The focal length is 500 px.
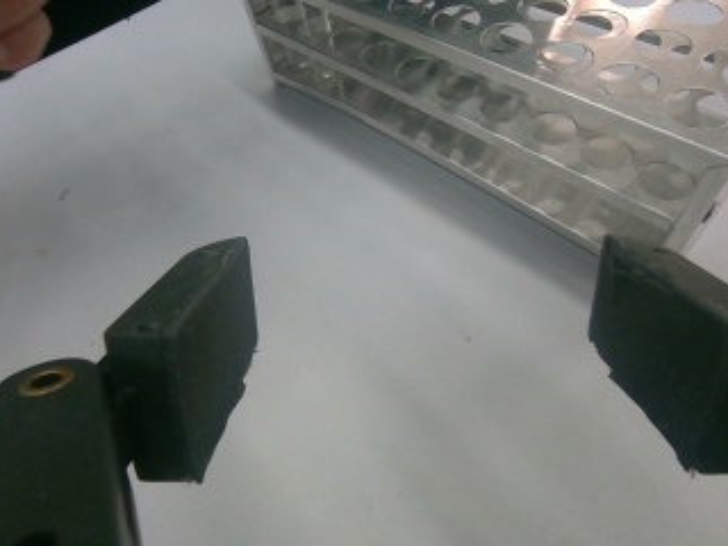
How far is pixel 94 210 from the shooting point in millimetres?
267

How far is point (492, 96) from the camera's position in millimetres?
200

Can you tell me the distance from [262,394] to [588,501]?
0.120m

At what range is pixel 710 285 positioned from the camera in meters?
0.077

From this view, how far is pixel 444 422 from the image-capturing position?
176 millimetres

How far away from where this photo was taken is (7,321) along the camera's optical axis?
0.763 feet

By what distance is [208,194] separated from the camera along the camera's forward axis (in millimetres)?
262

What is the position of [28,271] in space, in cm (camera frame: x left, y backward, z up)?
(16.3, -24.8, 0.1)

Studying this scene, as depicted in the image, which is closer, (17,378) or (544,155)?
(17,378)

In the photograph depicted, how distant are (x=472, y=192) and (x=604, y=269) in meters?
0.145

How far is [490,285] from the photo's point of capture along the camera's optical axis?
20.5 cm

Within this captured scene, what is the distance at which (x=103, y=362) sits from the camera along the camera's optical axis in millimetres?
74

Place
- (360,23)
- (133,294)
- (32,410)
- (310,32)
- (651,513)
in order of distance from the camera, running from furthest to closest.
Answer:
(310,32) > (133,294) > (360,23) > (651,513) > (32,410)

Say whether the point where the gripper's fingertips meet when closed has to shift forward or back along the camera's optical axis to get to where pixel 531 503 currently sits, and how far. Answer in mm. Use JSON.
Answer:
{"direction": "forward", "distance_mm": 45}

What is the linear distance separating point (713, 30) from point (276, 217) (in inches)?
7.48

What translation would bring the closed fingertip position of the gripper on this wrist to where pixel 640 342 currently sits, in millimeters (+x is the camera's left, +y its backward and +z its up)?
(-35, 26, -6)

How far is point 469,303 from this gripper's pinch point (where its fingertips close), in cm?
9.5

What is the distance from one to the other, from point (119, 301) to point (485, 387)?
166mm

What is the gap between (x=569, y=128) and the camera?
0.591 ft

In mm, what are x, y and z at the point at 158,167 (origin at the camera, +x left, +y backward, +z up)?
(114, -281, 59)

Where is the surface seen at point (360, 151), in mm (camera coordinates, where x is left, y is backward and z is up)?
(1, -264, 65)

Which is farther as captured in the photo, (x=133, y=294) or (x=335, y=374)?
(x=133, y=294)

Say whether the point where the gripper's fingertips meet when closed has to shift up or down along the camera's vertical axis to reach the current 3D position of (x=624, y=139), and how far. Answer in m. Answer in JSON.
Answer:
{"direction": "up", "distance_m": 0.052}

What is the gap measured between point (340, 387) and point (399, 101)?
140 mm

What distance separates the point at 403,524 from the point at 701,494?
95 mm

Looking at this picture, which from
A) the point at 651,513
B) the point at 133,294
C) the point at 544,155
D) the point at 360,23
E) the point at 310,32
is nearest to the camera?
the point at 651,513

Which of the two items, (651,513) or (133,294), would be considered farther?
(133,294)
